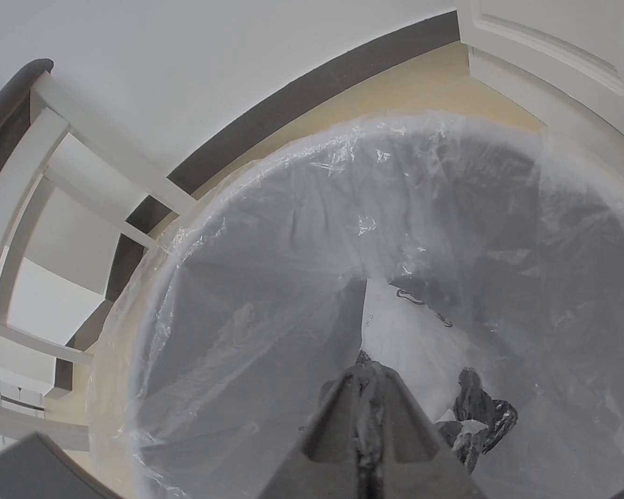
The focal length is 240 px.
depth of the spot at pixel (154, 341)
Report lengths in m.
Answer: Around 0.116 meters.
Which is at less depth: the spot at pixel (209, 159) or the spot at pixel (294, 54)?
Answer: That's the spot at pixel (294, 54).
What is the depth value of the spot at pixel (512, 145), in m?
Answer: Around 0.058 meters.
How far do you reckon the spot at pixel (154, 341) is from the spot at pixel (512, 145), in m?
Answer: Looks like 0.181 meters.
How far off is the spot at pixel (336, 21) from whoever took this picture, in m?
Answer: Maybe 0.439 meters.
